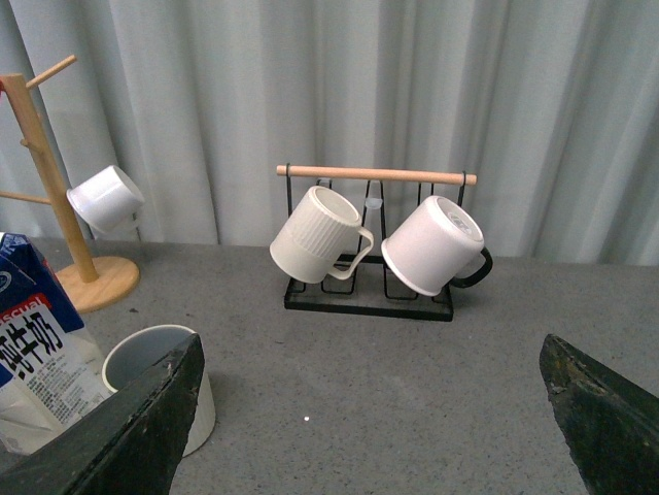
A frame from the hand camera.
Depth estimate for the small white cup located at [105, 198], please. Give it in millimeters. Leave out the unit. 527
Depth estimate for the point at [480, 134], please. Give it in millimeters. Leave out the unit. 624
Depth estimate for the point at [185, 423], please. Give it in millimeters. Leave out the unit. 88
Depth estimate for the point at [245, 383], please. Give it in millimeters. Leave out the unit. 449
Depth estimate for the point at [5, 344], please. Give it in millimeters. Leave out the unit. 270
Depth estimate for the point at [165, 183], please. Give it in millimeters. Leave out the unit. 649
